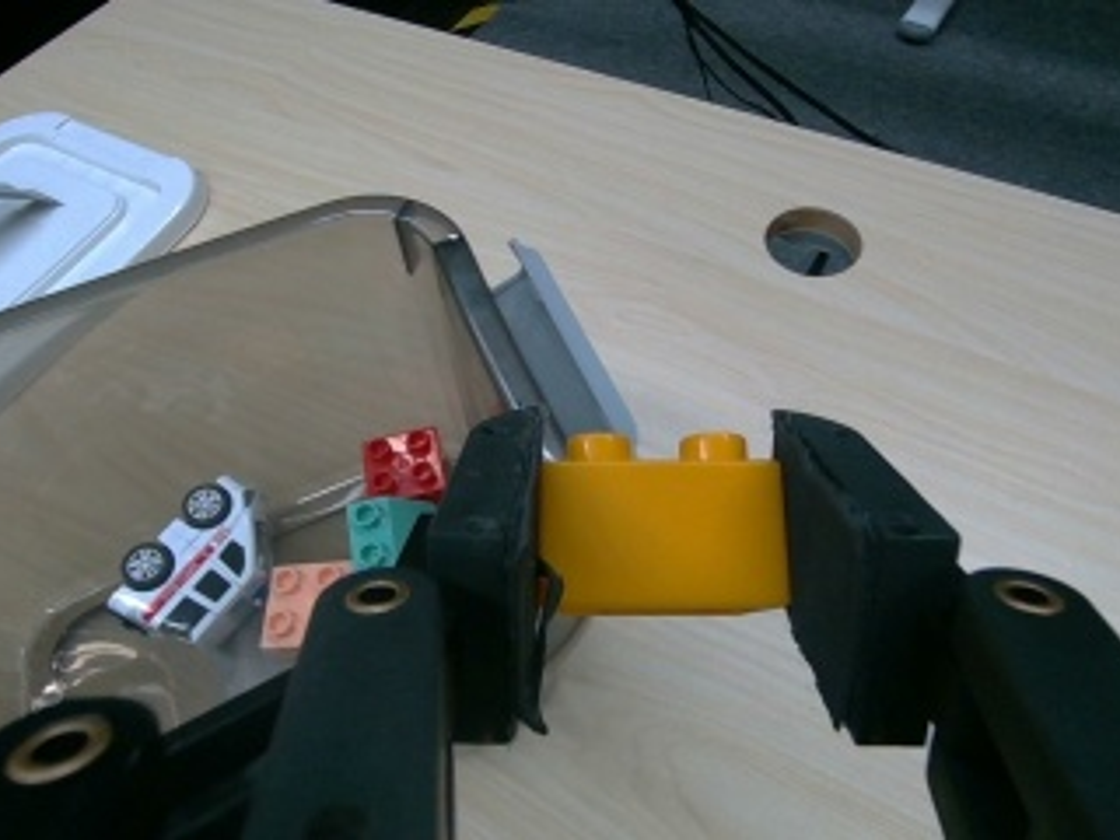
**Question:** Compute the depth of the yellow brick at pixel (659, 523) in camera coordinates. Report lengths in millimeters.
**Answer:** The depth is 93 mm.

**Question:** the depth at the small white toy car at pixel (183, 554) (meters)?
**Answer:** I'd say 0.273 m.

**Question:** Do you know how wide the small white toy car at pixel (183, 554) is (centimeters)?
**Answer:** Somewhere near 3.8 cm.

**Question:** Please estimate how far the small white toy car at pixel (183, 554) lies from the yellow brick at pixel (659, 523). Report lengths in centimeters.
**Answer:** ~24.1 cm

